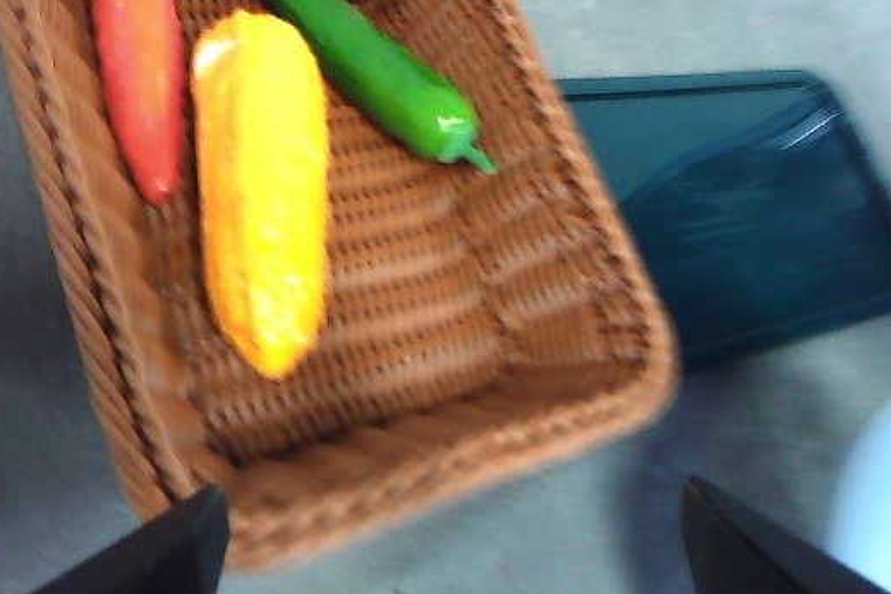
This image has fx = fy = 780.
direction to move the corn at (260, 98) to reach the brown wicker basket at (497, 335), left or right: right
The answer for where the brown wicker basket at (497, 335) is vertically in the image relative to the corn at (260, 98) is down.
